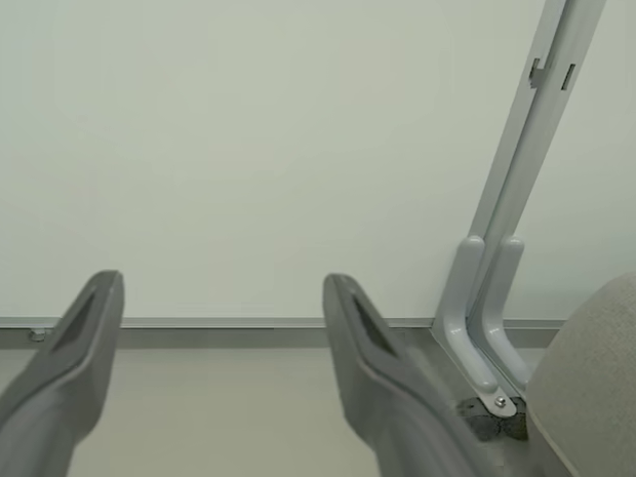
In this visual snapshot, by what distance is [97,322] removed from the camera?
0.090 metres

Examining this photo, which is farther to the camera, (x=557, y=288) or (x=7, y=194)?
(x=557, y=288)

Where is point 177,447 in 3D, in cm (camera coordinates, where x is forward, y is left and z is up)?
(66.9, 19.5, -30.0)

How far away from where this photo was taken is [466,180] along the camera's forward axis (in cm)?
82.4

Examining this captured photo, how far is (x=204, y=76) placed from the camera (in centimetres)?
65.4

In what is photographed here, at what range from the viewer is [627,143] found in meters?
0.863

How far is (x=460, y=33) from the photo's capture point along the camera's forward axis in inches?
28.49

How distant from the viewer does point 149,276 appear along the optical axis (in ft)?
2.472

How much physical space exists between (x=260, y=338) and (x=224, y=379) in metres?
0.134

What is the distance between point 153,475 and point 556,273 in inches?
29.42

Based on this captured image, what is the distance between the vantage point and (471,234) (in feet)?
2.861

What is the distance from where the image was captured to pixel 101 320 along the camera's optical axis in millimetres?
91

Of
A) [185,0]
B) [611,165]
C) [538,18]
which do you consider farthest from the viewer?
[611,165]

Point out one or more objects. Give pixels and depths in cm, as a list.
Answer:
- white wall panel (167,112): 65.9 cm

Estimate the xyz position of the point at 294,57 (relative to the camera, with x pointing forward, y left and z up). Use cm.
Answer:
(67.7, 3.2, 23.0)

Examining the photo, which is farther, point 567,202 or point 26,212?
point 567,202

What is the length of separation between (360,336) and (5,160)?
0.685 m

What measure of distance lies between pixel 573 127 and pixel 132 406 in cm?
77.6
